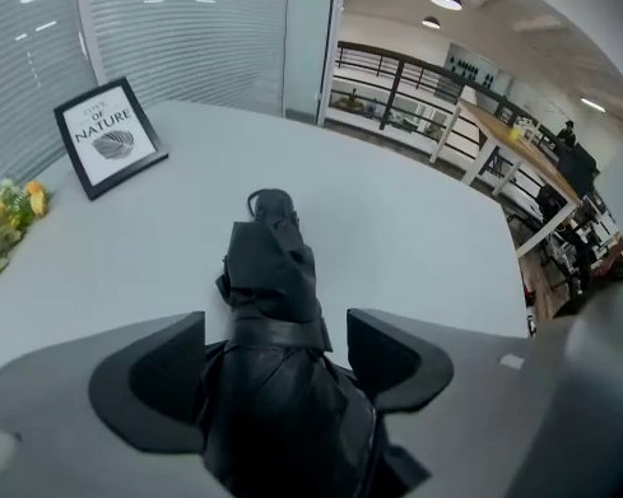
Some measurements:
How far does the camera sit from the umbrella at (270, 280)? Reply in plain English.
The umbrella at (270, 280) sits 0.111 m from the camera.
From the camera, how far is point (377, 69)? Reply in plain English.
Along the camera's viewing axis, point (377, 69) is 1.716 m out.
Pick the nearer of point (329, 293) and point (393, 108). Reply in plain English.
Of point (329, 293) and point (393, 108), the lower depth value goes to point (329, 293).
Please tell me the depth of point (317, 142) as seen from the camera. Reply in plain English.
From the look of it, point (317, 142) is 0.341 m from the camera.
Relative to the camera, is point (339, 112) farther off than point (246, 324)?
yes
